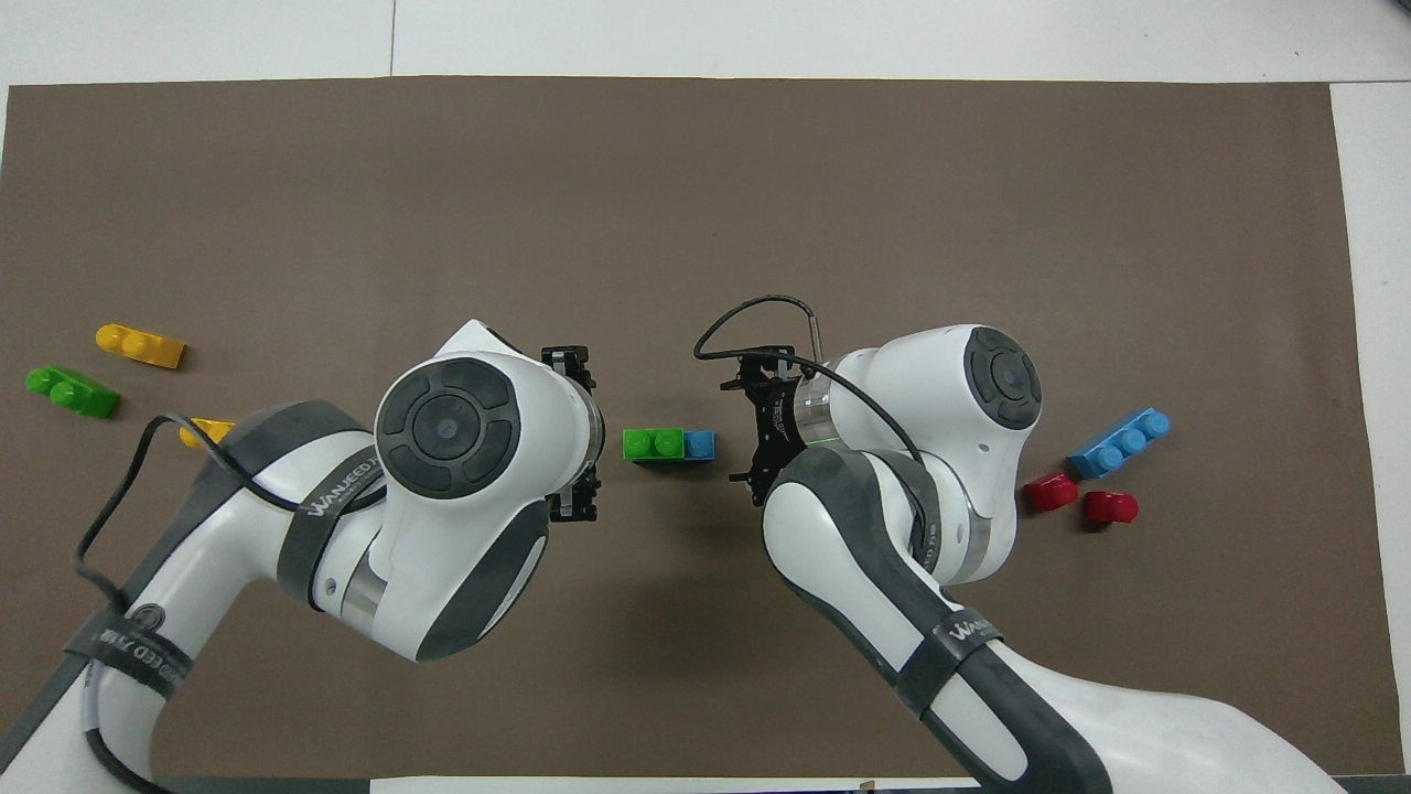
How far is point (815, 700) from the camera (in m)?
0.82
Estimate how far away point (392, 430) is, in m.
0.36
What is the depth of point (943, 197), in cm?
88.5
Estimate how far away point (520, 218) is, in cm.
88.5
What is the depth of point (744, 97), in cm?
89.4
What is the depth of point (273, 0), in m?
0.92
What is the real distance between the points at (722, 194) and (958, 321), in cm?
31.1
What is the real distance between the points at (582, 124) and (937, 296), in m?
0.46
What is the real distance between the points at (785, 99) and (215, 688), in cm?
91.6
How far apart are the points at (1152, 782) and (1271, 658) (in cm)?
64.0
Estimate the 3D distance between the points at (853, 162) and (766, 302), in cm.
19.7
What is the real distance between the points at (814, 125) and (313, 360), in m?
0.64
